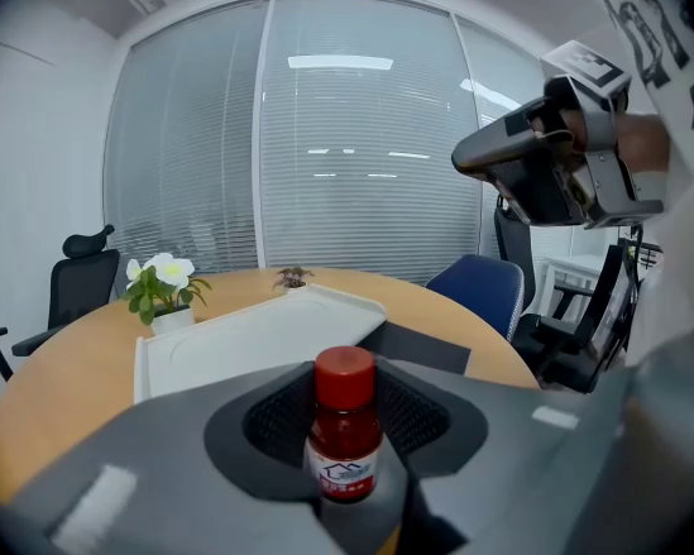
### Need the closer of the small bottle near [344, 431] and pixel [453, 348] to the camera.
small bottle near [344, 431]

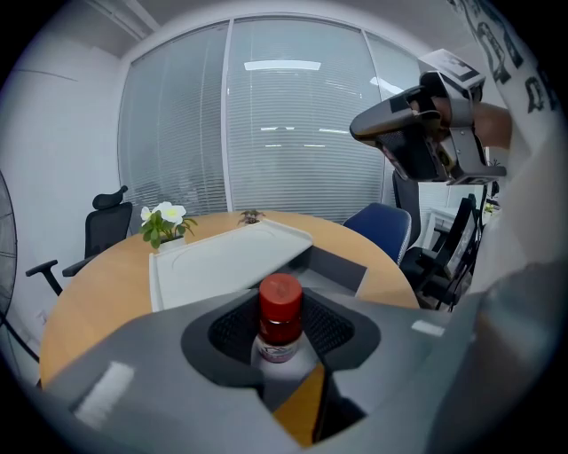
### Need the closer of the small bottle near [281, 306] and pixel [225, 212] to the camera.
small bottle near [281, 306]

